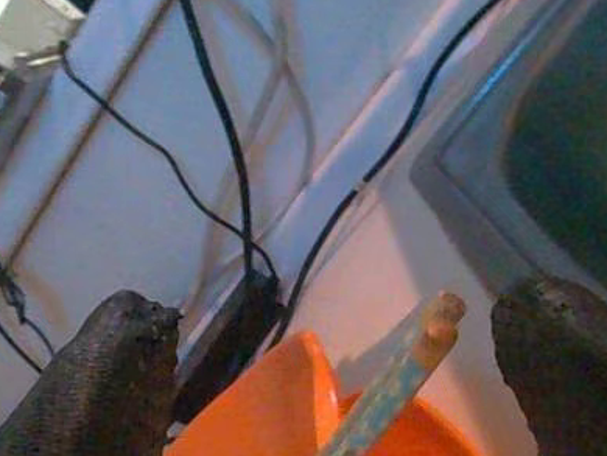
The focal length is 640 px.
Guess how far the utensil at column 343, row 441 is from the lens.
~11.7 centimeters
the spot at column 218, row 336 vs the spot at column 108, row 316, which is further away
the spot at column 218, row 336
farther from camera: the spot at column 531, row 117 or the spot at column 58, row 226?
the spot at column 58, row 226
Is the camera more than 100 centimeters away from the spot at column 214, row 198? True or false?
false
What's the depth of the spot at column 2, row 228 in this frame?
~47.4 centimeters
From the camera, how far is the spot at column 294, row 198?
~49.0 centimeters
